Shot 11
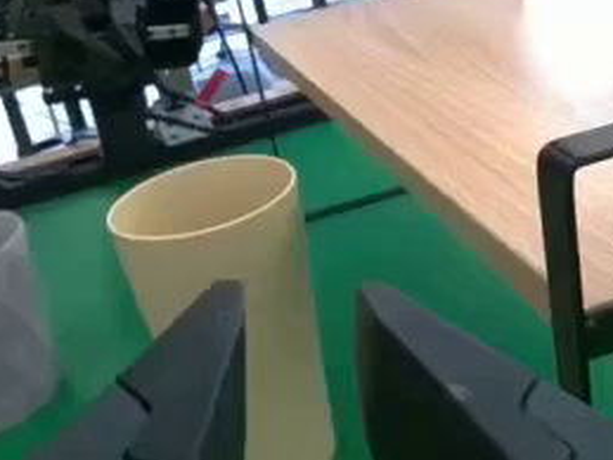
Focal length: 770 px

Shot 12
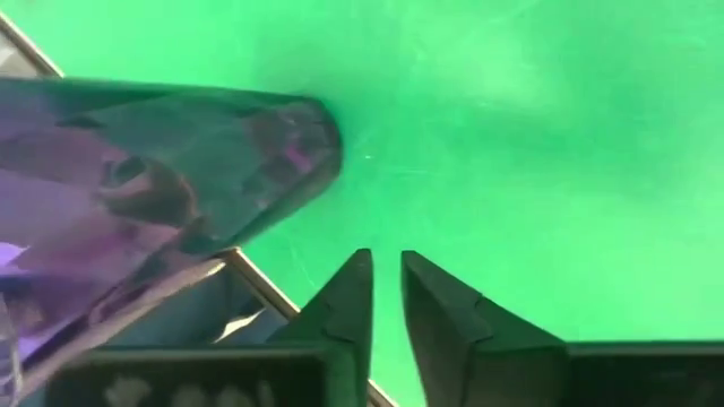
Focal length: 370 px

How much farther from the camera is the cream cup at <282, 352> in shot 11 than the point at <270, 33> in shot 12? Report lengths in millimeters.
85 millimetres.

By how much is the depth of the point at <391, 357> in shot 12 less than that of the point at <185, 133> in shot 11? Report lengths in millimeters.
510 millimetres.

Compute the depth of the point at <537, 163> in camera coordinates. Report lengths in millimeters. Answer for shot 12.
165 millimetres.

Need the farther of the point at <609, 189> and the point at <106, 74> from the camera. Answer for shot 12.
The point at <106, 74>.

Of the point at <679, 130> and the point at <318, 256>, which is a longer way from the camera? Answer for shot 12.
The point at <318, 256>.

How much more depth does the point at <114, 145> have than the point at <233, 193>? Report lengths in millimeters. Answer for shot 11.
395 millimetres.

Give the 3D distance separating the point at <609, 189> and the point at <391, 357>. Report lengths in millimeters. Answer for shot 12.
164 millimetres.

